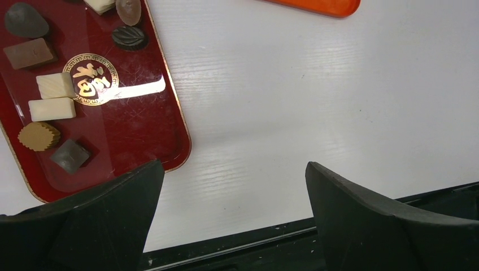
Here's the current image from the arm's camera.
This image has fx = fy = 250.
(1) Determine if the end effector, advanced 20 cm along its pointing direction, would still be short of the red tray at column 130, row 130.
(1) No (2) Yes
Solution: 1
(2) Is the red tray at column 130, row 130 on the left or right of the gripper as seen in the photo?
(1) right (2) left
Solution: 2
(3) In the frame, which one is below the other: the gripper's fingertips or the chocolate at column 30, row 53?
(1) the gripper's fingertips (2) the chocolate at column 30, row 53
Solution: 1
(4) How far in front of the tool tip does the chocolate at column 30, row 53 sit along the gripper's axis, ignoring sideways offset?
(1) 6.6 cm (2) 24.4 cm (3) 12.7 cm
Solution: 3
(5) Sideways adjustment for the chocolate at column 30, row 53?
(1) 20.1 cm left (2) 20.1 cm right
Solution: 1
